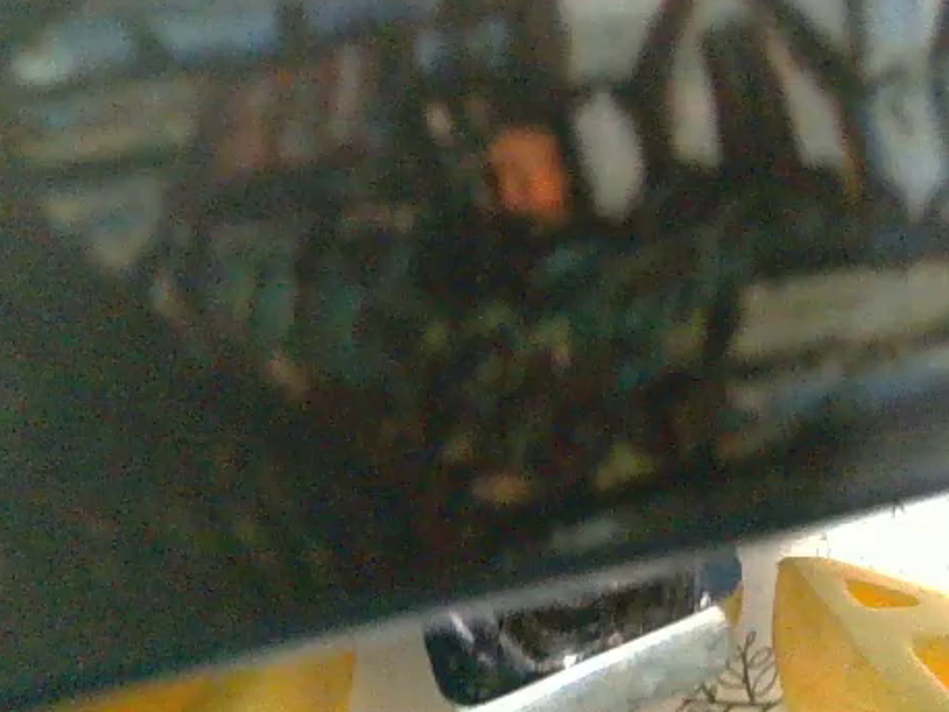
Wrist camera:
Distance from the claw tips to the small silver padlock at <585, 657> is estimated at 1.7 cm.
